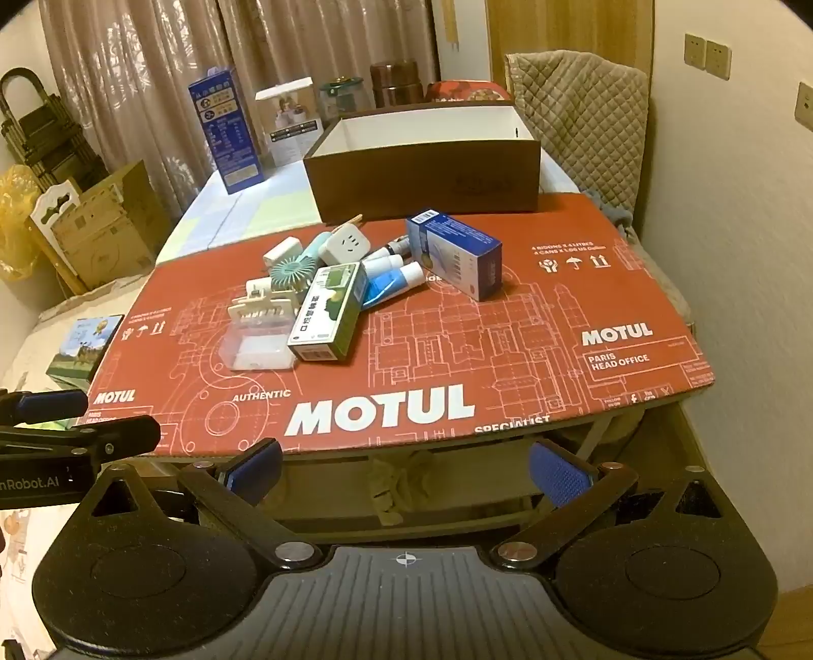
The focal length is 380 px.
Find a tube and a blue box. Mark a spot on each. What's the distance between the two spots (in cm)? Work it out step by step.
Tube: at (394, 283), depth: about 42.2 cm
Blue box: at (456, 251), depth: about 38.8 cm
Offset across the image: about 7.2 cm
Depth offset = 42.2 - 38.8 = 3.4 cm
Straight-line distance = sqrt(offset across the image^2 + depth offset^2) = sqrt(7.2^2 + 3.4^2) = 8.0 cm
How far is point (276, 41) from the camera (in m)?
1.155
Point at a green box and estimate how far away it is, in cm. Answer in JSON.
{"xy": [329, 315], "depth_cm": 37.8}
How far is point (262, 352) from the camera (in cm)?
40.6
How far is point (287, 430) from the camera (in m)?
0.341
